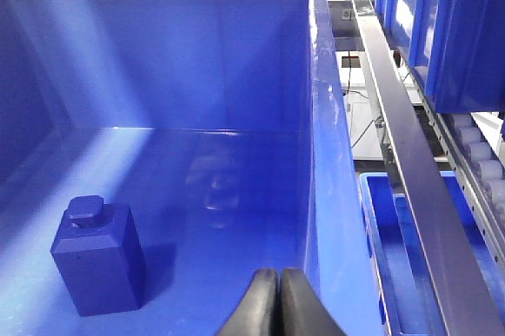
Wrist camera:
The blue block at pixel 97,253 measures 5.7 cm across.
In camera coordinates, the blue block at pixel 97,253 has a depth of 28.6 cm.
